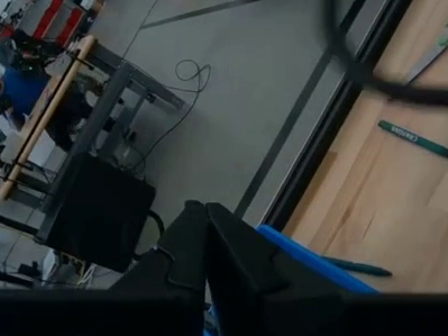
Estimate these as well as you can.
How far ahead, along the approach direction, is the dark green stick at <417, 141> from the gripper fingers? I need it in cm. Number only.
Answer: 24.7
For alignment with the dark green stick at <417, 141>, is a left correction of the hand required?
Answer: No.
